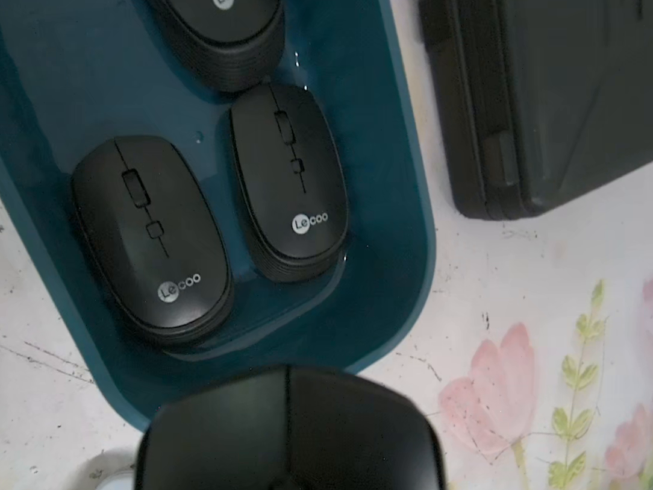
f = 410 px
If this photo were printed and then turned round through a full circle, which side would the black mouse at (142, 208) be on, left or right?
Left

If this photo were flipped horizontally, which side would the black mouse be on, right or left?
Right

